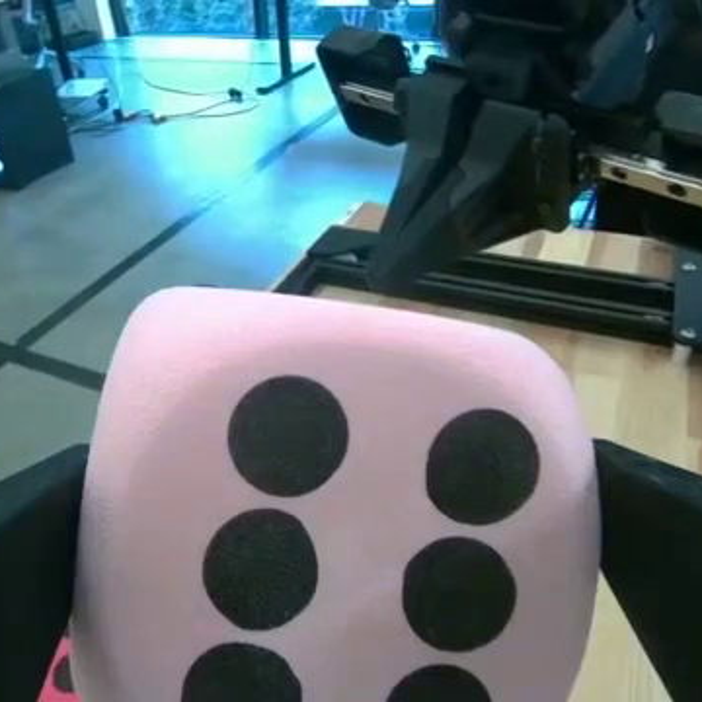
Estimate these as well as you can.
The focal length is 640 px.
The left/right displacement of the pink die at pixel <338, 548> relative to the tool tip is three millimetres left.
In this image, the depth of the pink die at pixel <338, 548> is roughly eighty-nine millimetres.
